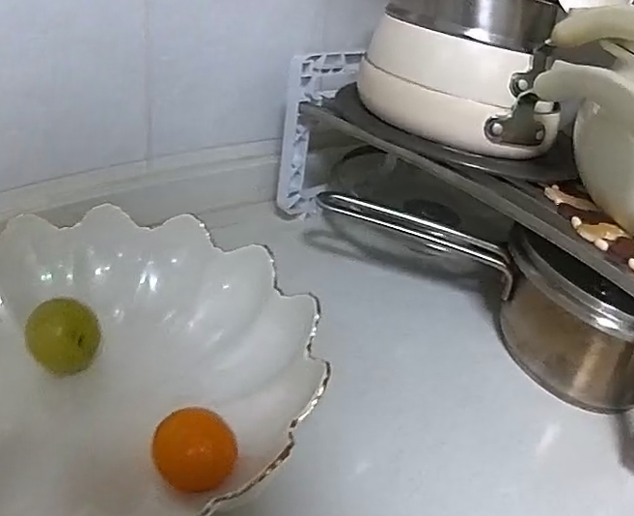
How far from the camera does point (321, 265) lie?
52.6 centimetres

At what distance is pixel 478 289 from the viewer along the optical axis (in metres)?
0.539

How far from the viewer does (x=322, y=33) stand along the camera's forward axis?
1.887 feet

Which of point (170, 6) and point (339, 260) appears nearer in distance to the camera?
point (170, 6)

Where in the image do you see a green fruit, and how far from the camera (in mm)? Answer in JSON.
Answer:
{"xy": [64, 336], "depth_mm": 343}

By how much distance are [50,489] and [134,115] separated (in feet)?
1.092

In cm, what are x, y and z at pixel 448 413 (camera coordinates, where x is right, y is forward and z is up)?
(9.2, 39.1, -10.1)

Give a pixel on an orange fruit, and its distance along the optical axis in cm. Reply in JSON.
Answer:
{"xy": [194, 447], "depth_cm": 27.7}

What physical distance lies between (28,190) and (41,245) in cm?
9.6

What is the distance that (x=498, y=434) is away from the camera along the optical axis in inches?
15.06

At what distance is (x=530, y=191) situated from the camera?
420mm

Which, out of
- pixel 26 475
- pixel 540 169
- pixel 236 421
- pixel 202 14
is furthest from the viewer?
pixel 202 14

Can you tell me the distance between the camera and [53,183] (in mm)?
475

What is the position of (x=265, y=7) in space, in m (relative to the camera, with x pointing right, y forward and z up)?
(-0.037, 0.523, 0.236)

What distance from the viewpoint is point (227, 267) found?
0.400 metres

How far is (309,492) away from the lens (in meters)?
0.316

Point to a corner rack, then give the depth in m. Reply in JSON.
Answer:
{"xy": [535, 189], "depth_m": 0.424}

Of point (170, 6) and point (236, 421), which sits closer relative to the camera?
point (236, 421)

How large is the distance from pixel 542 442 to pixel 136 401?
278 mm

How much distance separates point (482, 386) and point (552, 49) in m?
0.259
